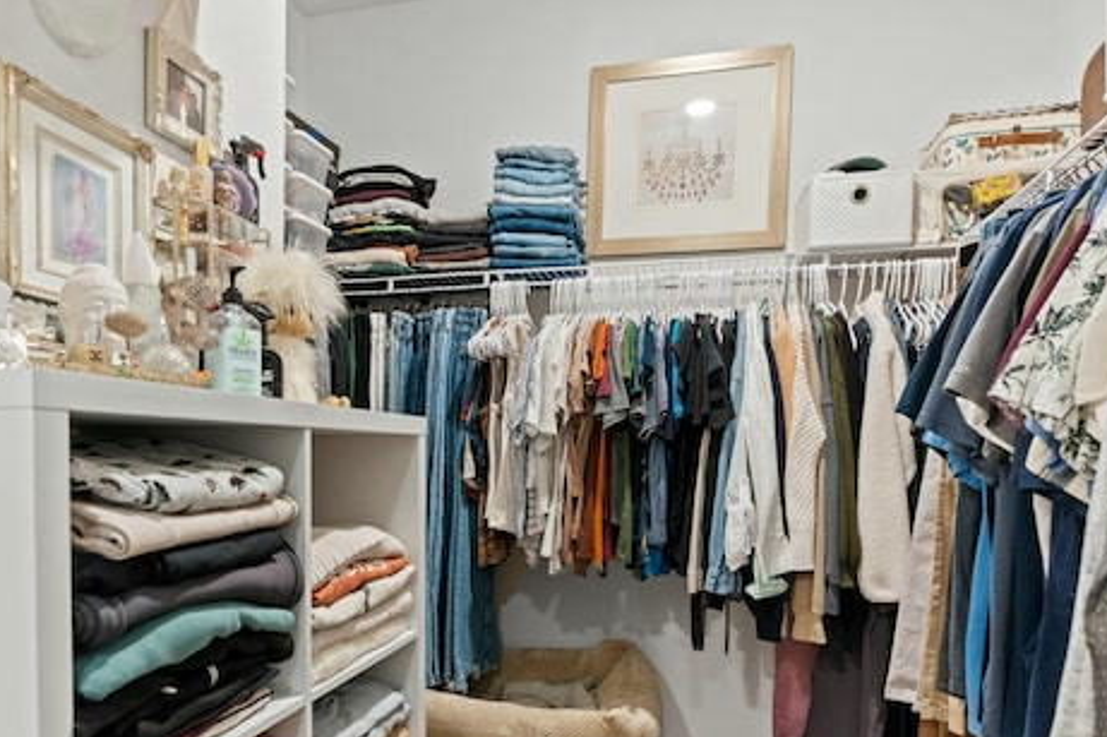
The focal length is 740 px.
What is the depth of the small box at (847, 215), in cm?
190.4
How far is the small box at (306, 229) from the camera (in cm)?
214.3
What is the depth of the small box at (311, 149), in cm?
218.2
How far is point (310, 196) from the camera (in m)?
2.16
